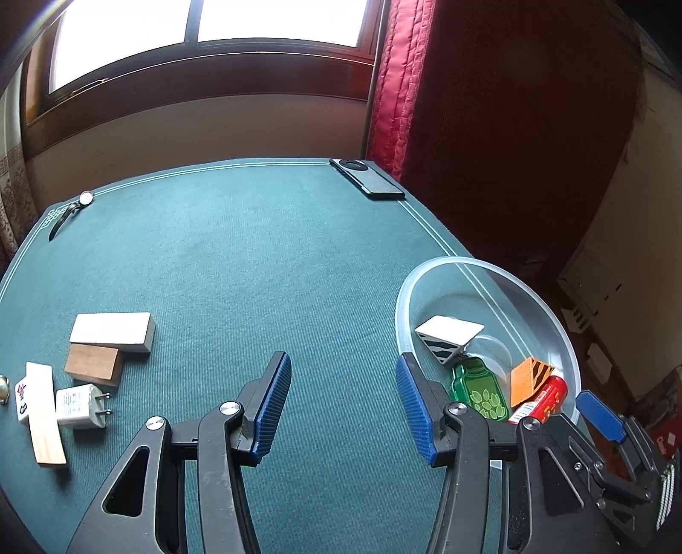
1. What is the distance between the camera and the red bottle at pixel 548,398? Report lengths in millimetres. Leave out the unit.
163
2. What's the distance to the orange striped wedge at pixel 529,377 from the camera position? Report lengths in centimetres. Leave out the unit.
18.1
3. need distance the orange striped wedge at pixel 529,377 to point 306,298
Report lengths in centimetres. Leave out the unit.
21.8
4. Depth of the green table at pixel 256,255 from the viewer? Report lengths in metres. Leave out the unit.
0.260
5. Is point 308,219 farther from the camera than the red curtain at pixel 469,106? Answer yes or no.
no
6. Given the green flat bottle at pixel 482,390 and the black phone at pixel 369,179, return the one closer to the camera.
green flat bottle
